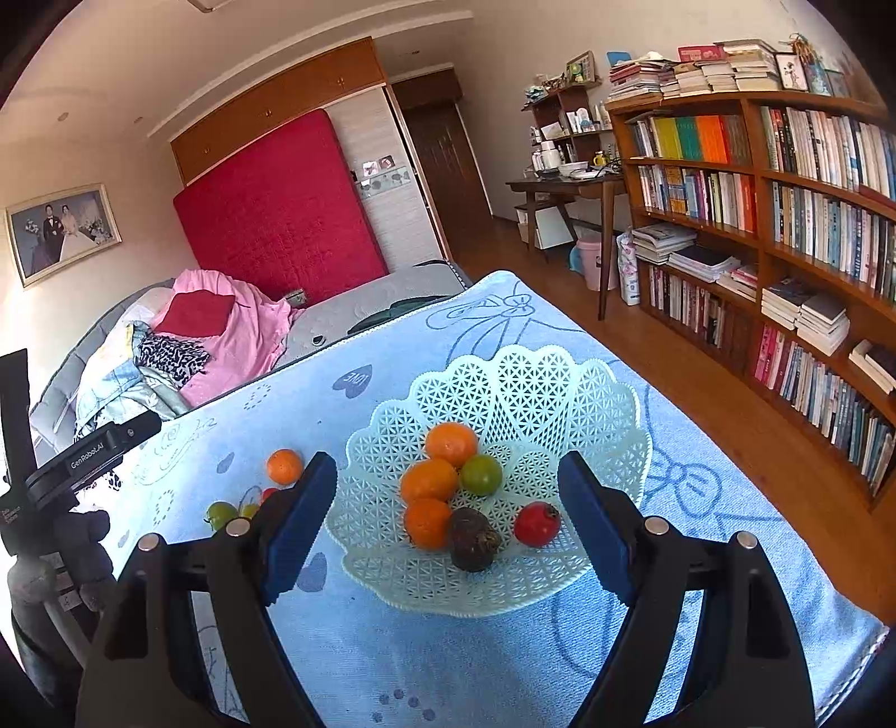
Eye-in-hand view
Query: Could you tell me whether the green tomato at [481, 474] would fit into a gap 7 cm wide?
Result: Yes
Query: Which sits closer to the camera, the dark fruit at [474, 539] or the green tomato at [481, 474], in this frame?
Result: The dark fruit
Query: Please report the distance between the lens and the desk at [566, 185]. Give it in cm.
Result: 155.4 cm
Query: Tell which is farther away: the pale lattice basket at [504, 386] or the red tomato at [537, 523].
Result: The pale lattice basket
